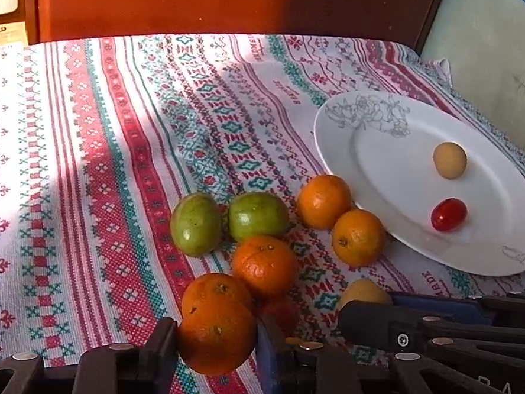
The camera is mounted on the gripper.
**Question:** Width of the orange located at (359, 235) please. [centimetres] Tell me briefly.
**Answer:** Maybe 3.0 cm.

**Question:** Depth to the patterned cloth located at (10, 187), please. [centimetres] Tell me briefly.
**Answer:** 24.3 cm from the camera.

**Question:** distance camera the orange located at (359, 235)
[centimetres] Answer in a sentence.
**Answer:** It's roughly 23.0 cm from the lens.

